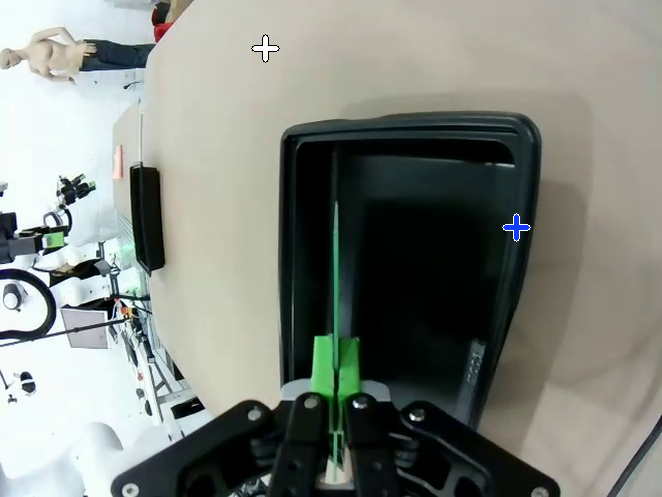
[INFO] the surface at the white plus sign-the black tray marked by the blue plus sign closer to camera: the black tray marked by the blue plus sign
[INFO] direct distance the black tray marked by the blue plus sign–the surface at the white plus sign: 24.5 centimetres
